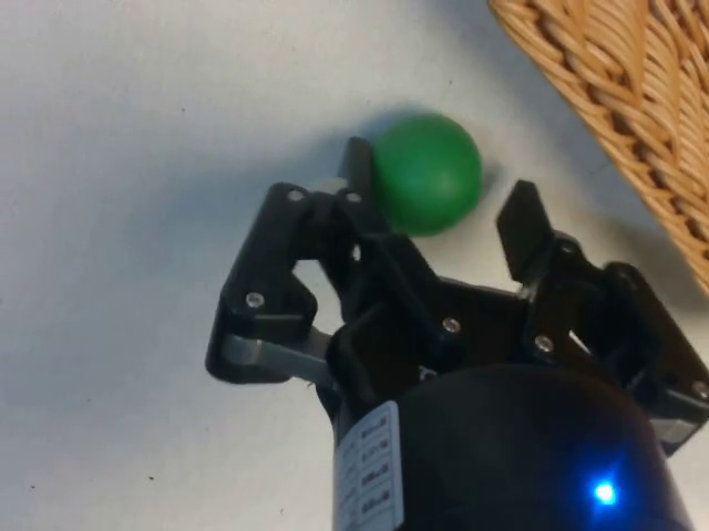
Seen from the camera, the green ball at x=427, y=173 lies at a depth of 0.222 meters.
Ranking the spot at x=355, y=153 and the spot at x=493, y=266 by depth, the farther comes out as the spot at x=493, y=266.
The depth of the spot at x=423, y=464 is 0.107 meters.
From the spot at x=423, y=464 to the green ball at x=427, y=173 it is 0.132 meters.
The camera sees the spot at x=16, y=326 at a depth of 0.313 meters.
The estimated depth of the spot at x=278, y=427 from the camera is 0.374 meters.
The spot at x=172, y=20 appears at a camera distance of 0.226 meters.
